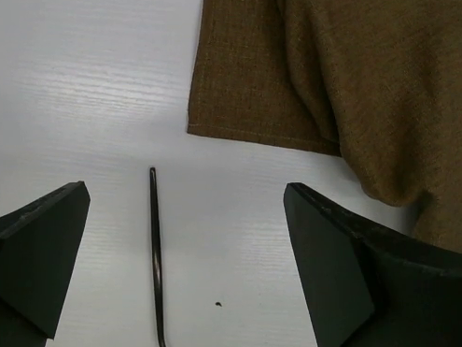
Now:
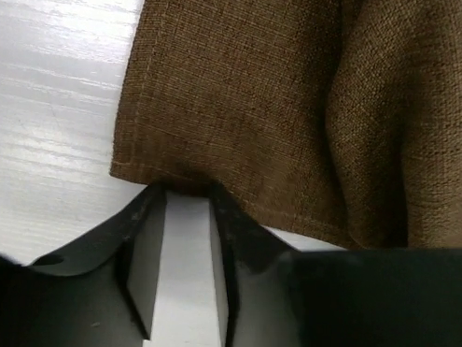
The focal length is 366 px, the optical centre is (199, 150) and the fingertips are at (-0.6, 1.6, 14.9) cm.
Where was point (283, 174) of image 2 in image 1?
[276, 116]
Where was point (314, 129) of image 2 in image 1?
[288, 90]
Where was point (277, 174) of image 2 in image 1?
[273, 116]
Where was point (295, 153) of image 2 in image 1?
[281, 104]
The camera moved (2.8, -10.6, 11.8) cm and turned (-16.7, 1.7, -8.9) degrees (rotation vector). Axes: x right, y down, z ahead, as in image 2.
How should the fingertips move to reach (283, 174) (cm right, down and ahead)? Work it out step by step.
In image 1: (276, 116)
Lens distortion: small
Without the rotation = (276, 116) rotated by (16.7, -1.7, 8.9) degrees = (283, 16)
Disparity in y = 16 - 174 = -158 px
Pixels from centre = 16 - 150 = -134 px
Depth = (focal length * move down - pixels from centre * move ahead) / disparity = (366 * (-10.6) - (-134) * 11.8) / (-158) = (-3879.6 - (-1581.2)) / (-158) = -2298.4 / (-158) = 14.5 cm
Right of the camera = (x - centre x) * depth / focal length = (283 - 199) * 14.5 / 366 = 3.3 cm
Down from the camera = (y - centre y) * depth / focal length = (174 - 150) * 14.5 / 366 = 1.0 cm
From the fingertips = (right, down, depth) - fingertips = (3.3, 1.0, 14.5) - (-0.6, 1.6, 14.9) = (3.9, -0.6, -0.4) cm
Between the fingers? maybe
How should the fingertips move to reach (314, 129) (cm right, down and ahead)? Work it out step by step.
In image 1: (288, 90)
Lens distortion: small
Without the rotation = (288, 90) rotated by (16.7, -1.7, 8.9) degrees = (302, -11)
Disparity in y = -11 - 129 = -140 px
Pixels from centre = -11 - 150 = -161 px
Depth = (focal length * move down - pixels from centre * move ahead) / disparity = (366 * (-10.6) - (-161) * 11.8) / (-140) = (-3879.6 - (-1899.8)) / (-140) = -1979.8 / (-140) = 14.1 cm
Right of the camera = (x - centre x) * depth / focal length = (314 - 199) * 14.1 / 366 = 4.4 cm
Down from the camera = (y - centre y) * depth / focal length = (129 - 150) * 14.1 / 366 = -0.8 cm
From the fingertips = (right, down, depth) - fingertips = (4.4, -0.8, 14.1) - (-0.6, 1.6, 14.9) = (5.0, -2.4, -0.8) cm
Between the fingers? no
